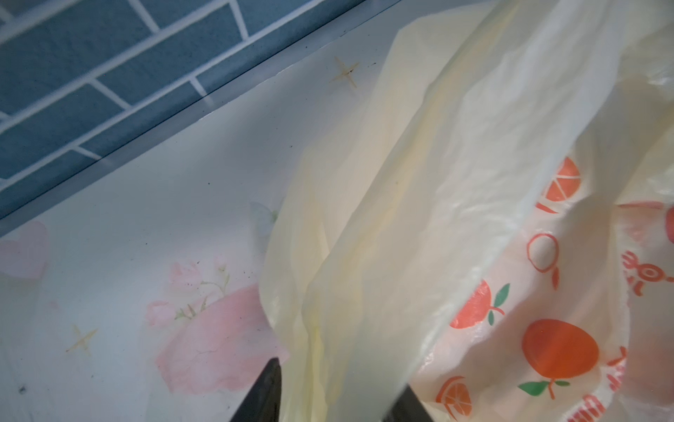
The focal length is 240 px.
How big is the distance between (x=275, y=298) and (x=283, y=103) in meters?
0.169

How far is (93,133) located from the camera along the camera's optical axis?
19.8 cm

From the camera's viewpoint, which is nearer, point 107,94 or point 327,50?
point 107,94

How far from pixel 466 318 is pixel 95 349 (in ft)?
1.040

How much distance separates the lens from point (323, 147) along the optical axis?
220 millimetres

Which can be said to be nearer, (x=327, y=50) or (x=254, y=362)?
(x=254, y=362)

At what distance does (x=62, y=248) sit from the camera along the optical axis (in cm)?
21.3

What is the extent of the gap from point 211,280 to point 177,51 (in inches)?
6.86

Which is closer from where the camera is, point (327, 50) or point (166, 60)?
point (166, 60)

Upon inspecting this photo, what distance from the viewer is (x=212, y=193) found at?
217 mm

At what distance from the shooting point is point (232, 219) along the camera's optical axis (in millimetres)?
213

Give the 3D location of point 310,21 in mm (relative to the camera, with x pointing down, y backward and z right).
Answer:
(-174, -223, -20)

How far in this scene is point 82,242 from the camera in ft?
0.700

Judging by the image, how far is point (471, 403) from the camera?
189 mm

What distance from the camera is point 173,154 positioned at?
0.224m

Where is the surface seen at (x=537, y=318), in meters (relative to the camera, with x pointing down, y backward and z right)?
(0.076, -0.191, 0.168)

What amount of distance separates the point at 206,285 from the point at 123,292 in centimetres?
7.5

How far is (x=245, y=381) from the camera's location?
7.78 inches

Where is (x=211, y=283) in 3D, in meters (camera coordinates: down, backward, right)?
(0.054, -0.206, -0.106)

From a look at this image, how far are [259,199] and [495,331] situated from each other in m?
0.228

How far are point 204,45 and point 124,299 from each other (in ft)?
0.696
